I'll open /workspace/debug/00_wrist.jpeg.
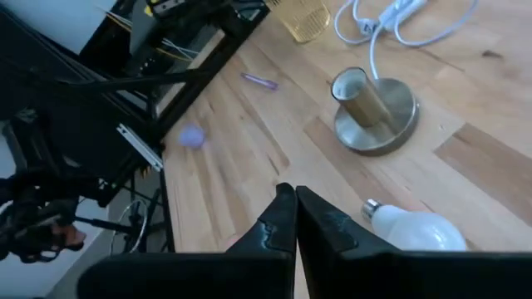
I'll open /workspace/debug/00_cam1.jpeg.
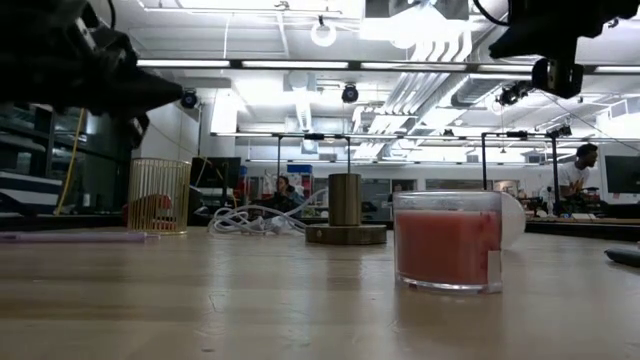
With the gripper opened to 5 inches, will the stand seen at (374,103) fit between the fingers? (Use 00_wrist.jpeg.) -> yes
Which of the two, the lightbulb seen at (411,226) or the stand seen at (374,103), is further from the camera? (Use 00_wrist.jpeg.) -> Probably the stand.
